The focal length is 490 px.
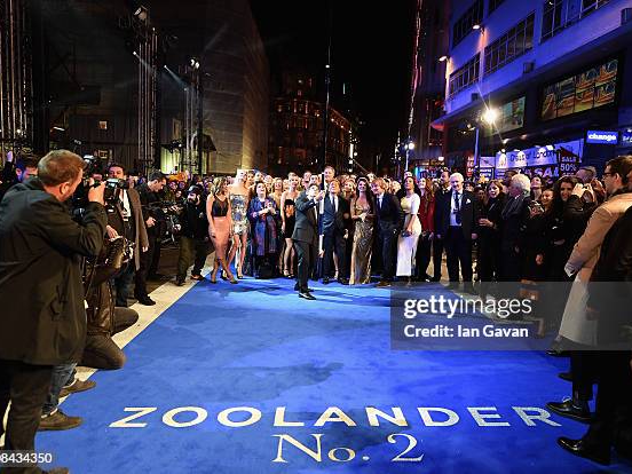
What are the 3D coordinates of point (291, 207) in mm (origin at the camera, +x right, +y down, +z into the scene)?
(-503, -599, 9976)

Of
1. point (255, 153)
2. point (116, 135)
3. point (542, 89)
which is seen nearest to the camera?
point (542, 89)

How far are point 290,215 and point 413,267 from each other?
269 cm

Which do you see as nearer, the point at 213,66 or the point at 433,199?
the point at 433,199

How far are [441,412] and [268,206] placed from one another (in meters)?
6.41

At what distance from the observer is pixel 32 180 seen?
284 cm

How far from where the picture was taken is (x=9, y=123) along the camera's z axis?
12.0 m

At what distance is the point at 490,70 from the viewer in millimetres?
28946

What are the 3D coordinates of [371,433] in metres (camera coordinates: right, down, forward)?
(0.41, 1.45, 3.57)

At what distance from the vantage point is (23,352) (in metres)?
2.66

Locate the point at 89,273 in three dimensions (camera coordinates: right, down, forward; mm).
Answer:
(-1889, 302, 4101)

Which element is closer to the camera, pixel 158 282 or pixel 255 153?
pixel 158 282

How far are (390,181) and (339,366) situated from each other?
5.71 m

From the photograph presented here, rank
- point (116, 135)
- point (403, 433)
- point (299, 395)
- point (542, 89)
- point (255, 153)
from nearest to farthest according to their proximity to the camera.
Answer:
1. point (403, 433)
2. point (299, 395)
3. point (542, 89)
4. point (116, 135)
5. point (255, 153)

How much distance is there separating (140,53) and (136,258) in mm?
13034

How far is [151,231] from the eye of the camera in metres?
7.70

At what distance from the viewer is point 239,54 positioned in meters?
40.3

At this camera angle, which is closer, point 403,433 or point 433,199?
point 403,433

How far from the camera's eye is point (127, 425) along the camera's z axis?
361 cm

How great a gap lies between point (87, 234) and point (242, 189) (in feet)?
22.8

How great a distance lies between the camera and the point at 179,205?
9165 mm

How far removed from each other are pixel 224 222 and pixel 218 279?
120 centimetres

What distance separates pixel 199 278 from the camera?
9250mm
